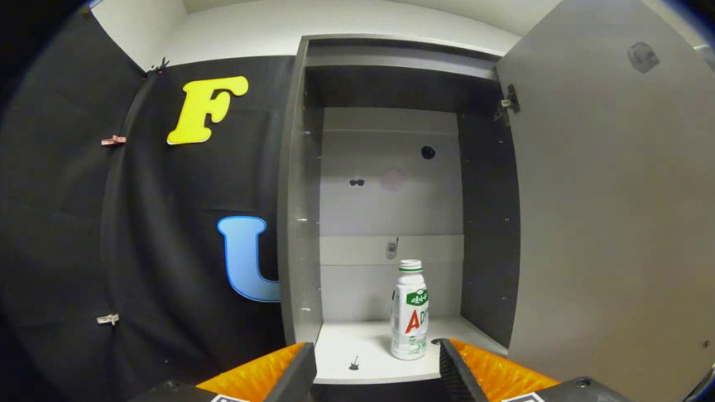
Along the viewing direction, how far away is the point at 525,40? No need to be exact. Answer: 30 centimetres
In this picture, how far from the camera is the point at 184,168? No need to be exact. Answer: 77 centimetres
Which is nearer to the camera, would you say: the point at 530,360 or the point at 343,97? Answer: the point at 530,360
